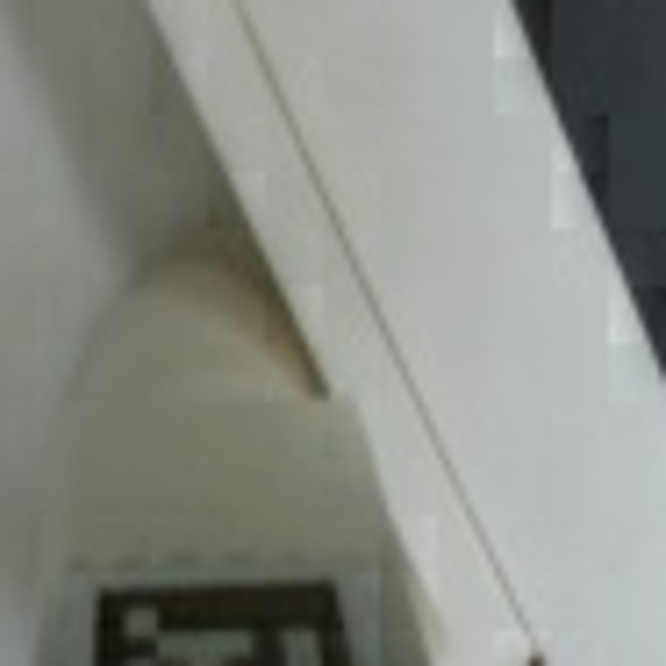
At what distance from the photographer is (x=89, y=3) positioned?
12.4 centimetres

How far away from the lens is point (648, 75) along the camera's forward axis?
15.0 cm

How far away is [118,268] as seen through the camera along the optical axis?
12.9 centimetres

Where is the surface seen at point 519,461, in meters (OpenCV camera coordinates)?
(0.019, 0.008, 0.120)

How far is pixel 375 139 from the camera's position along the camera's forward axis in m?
0.110

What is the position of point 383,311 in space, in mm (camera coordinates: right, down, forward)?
(5, -1, 114)

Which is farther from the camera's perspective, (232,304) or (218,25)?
(232,304)

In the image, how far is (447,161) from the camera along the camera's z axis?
11.2 centimetres

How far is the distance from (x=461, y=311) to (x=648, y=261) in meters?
0.048

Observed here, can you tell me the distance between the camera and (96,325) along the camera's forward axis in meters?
0.130

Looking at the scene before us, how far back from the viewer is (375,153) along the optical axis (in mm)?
111

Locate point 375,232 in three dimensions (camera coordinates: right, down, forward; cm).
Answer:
(0.4, -0.5, 11.2)

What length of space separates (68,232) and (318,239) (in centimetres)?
3.3

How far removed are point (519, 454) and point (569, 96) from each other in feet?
0.126

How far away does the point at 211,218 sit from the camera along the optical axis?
13.0 centimetres

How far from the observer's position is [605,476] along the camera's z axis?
12.2 cm

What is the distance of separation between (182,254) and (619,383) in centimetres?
4.8

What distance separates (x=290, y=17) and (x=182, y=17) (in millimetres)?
10

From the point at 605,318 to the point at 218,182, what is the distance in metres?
0.042
